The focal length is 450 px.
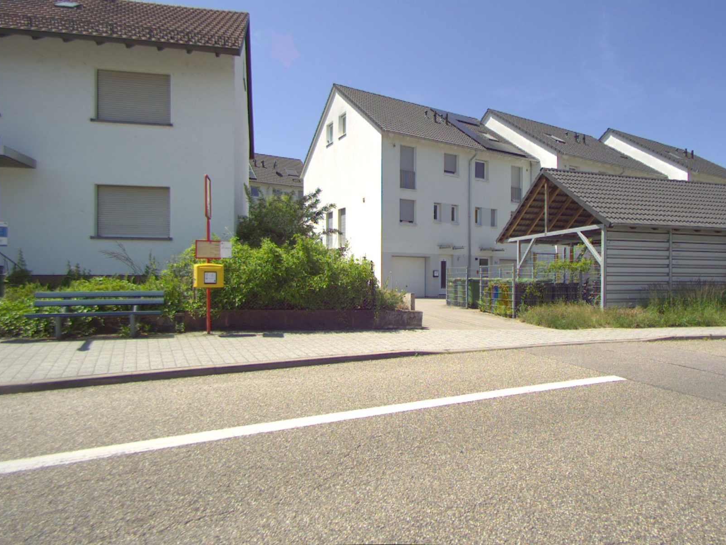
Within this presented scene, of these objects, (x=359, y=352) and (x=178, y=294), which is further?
(x=178, y=294)

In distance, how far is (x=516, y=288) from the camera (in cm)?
1292

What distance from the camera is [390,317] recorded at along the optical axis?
9993mm

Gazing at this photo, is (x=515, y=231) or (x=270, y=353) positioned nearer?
(x=270, y=353)

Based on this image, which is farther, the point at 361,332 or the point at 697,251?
the point at 697,251

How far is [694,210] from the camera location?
14.0 m

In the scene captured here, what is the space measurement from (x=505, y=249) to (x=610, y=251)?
14.4m

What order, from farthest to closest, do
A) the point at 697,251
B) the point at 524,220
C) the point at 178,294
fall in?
1. the point at 524,220
2. the point at 697,251
3. the point at 178,294

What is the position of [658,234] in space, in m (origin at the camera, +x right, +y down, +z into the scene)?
(9.03, -1.13, 13.12)

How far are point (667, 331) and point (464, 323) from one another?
4.79 metres

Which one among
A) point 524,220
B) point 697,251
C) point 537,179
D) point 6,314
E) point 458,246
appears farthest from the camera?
point 458,246

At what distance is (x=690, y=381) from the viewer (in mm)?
6052

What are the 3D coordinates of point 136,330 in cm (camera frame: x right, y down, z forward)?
(-422, 105, 864)

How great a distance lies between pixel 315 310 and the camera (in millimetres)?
9650

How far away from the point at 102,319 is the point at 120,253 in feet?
10.8

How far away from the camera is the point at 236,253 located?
9734 millimetres

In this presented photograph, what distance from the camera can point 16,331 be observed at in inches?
325

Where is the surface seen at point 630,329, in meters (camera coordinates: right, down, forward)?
(6.53, 1.35, 10.51)

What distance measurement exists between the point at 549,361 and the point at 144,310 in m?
7.50

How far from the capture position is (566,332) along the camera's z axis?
1021 cm

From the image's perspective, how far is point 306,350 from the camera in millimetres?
7323

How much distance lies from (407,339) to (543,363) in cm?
257

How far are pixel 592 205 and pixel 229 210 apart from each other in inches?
411
